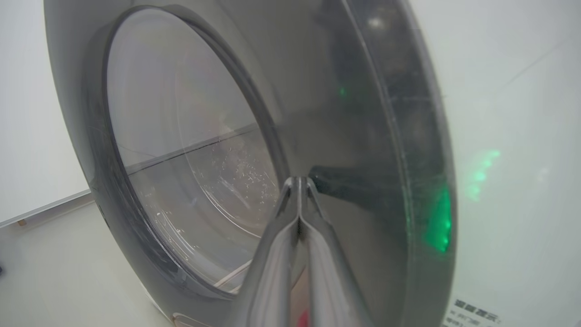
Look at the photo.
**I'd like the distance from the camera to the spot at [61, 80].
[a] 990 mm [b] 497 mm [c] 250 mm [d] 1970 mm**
[c]

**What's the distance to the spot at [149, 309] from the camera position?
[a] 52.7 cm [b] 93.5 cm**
[a]

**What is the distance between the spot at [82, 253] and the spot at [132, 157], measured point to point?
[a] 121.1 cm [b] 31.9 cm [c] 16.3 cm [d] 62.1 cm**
[d]

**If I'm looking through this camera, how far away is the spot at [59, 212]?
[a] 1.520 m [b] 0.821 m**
[b]

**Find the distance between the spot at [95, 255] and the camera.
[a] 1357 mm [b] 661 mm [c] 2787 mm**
[b]

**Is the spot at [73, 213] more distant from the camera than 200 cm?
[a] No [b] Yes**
[a]

